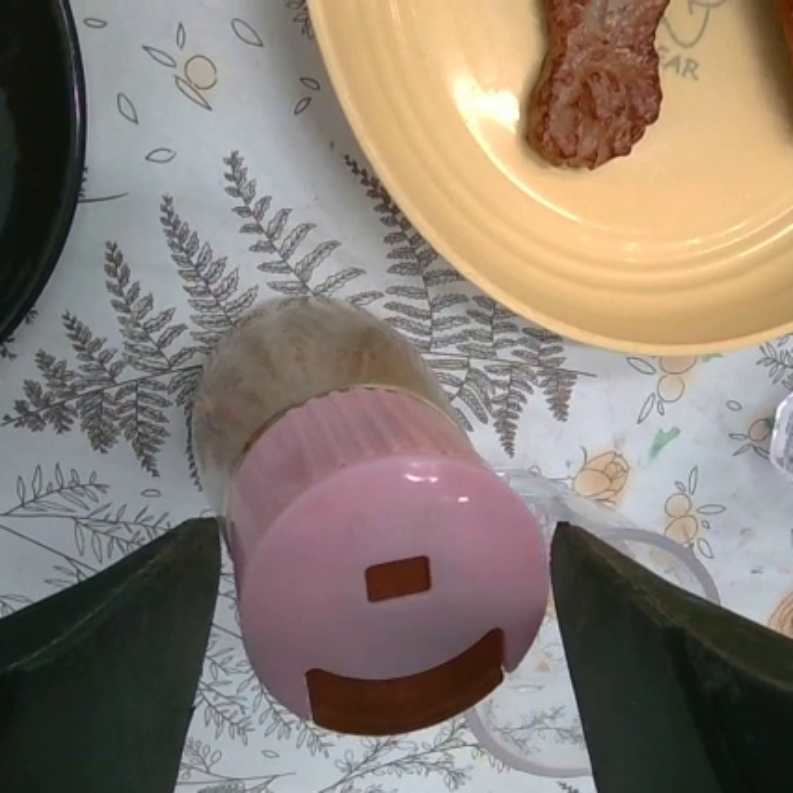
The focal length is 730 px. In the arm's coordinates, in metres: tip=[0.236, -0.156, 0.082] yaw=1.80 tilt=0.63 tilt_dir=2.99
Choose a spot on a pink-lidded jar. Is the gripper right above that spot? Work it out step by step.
Pink-lidded jar: at (391, 559)
Spot straight below the gripper: (384, 541)
Error right in the picture ≈ -0.007 m
Error up in the picture ≈ 0.012 m (as if seen from straight overhead; perspective puts the point's pixel below the landing spot)
Picture right, in the arm's axes = (cos(yaw), sin(yaw)) = (cos(1.80), sin(1.80)) = (-0.227, 0.974)
Picture up, in the arm's axes = (-sin(yaw), cos(yaw)) = (-0.974, -0.227)
Move = error right · picture right + error up · picture up = -0.007 · (-0.227, 0.974) + 0.012 · (-0.974, -0.227) = (-0.010, -0.010) m
Target = tip + move = (0.236, -0.156) + (-0.010, -0.010) = (0.226, -0.166) m
Distance to move = √((-0.010)² + (-0.010)²) = 0.014 m
Lined up (within 0.02 m)? 0.014 < 0.02, so yes
